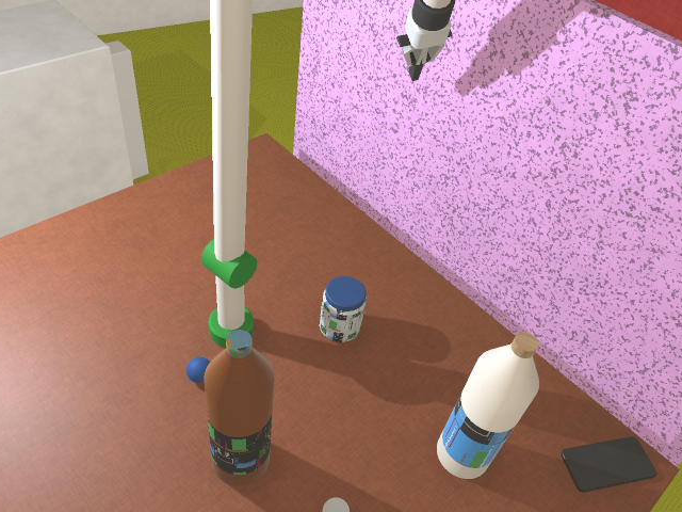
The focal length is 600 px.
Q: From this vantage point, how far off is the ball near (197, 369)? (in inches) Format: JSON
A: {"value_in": 38.7}
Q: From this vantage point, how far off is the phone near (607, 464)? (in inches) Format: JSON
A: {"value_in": 38.6}
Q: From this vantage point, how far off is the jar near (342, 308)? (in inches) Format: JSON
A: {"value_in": 40.5}
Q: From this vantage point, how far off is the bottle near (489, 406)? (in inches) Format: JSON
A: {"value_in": 31.5}
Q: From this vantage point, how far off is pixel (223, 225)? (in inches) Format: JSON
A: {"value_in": 34.4}
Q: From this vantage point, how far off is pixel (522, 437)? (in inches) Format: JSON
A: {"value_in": 39.7}
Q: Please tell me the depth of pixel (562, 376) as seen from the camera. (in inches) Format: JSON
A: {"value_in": 43.5}
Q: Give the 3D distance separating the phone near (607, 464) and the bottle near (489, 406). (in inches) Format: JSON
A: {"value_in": 13.2}
